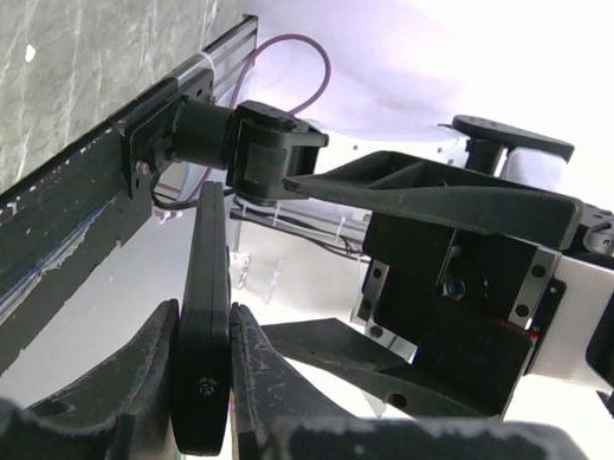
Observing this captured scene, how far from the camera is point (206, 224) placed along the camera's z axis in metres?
0.171

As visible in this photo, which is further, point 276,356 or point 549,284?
point 549,284

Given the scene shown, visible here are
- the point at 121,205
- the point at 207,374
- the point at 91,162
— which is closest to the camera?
the point at 207,374

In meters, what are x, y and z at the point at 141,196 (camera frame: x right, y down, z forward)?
(-0.161, -0.032, 0.482)

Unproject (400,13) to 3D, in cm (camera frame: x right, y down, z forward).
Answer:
(11.6, -27.7, 69.2)

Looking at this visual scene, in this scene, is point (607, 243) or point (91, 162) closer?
point (607, 243)

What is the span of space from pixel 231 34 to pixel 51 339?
448 millimetres

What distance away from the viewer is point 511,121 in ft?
2.419

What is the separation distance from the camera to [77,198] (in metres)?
0.377

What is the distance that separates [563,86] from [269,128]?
0.436m

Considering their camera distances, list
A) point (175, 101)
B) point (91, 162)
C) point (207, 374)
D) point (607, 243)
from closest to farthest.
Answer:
point (207, 374) → point (607, 243) → point (91, 162) → point (175, 101)

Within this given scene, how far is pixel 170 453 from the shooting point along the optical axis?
0.097 meters

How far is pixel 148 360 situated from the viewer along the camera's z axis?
9.3 cm

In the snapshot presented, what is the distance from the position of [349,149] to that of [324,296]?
1.823 ft

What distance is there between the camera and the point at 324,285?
3.324 feet

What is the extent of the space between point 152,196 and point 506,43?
48.2cm

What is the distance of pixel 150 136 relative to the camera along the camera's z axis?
45.9cm

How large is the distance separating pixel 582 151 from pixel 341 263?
415 mm

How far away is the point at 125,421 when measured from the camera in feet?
0.203

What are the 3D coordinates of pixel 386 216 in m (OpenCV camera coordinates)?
(0.042, -0.007, 0.293)

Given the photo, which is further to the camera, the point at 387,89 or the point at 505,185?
the point at 387,89

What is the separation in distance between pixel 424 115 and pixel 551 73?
0.157 m

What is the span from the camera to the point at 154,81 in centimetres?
46.3
